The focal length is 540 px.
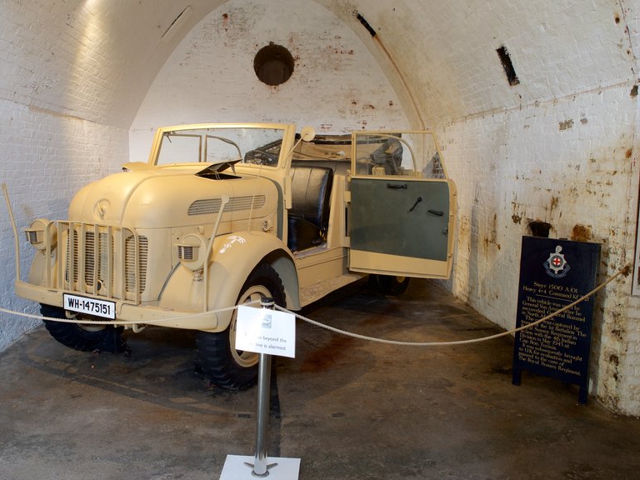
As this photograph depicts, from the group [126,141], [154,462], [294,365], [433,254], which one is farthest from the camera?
[126,141]

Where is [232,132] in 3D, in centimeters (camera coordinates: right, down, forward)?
(-81, -99, 491)

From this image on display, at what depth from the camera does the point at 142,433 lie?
3.18 m

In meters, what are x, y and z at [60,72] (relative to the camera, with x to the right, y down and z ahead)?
(-2.56, -1.65, 5.15)

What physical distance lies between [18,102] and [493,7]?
4.24 metres

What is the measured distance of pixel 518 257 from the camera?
5.17m

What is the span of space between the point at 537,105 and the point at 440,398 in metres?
2.73

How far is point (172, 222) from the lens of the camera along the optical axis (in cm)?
357

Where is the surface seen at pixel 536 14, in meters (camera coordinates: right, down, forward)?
(1.65, -1.73, 4.20)

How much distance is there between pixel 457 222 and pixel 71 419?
17.0 feet

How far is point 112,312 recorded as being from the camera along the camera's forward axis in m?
3.37

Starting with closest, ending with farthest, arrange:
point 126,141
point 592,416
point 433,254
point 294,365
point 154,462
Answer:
point 154,462
point 592,416
point 294,365
point 433,254
point 126,141

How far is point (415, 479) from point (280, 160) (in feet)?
9.48

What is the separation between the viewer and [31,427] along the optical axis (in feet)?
10.4

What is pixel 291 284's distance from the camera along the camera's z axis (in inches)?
174

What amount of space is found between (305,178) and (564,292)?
9.24 ft

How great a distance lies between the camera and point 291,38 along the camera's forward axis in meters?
8.06

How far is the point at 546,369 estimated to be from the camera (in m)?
3.99

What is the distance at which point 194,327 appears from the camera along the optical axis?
3214mm

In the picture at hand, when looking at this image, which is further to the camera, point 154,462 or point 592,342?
point 592,342

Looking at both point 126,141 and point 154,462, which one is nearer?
point 154,462

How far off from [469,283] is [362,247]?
65.0 inches

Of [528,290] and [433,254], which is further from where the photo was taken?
[433,254]
